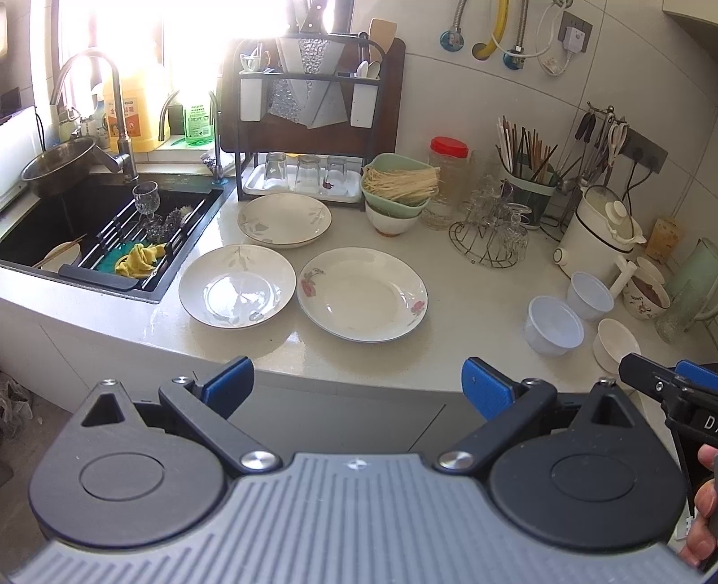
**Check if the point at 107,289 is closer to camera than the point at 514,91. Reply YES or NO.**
YES.

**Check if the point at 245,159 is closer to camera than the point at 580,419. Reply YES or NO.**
NO.

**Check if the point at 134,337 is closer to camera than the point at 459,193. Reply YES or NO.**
YES.

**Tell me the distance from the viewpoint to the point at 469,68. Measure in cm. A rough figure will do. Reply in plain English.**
In camera coordinates, the point at 469,68 has a depth of 65 cm.

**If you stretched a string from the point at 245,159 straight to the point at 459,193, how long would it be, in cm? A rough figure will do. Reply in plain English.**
The distance of the point at 245,159 from the point at 459,193 is about 49 cm.

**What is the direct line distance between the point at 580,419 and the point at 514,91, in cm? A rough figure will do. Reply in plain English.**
From the point at 580,419 to the point at 514,91 it is 85 cm.

